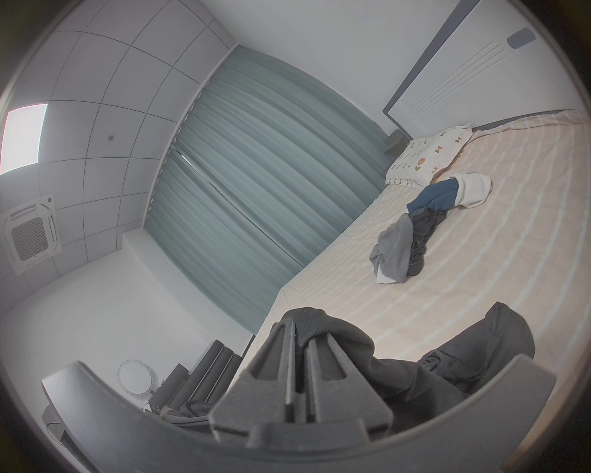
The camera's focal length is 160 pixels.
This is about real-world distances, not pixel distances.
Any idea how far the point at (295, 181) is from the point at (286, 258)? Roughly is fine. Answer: ~0.89 m.
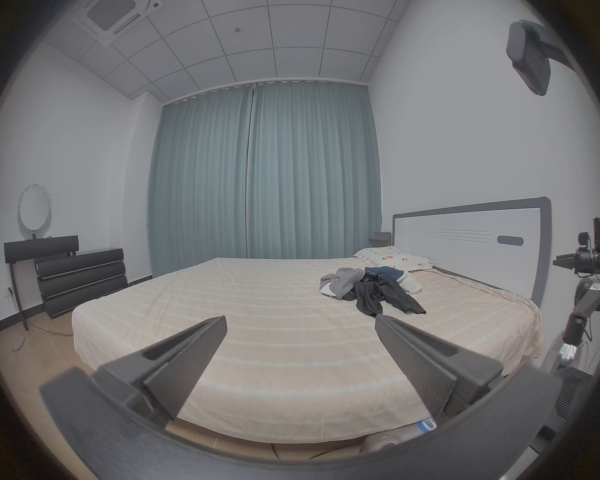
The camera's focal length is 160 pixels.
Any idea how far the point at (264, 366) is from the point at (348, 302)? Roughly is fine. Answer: ~0.44 m.
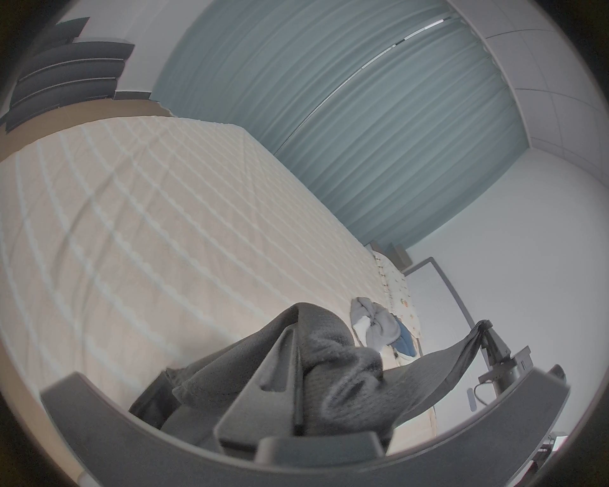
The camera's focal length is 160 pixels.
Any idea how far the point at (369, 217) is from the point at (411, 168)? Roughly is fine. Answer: ~0.61 m.
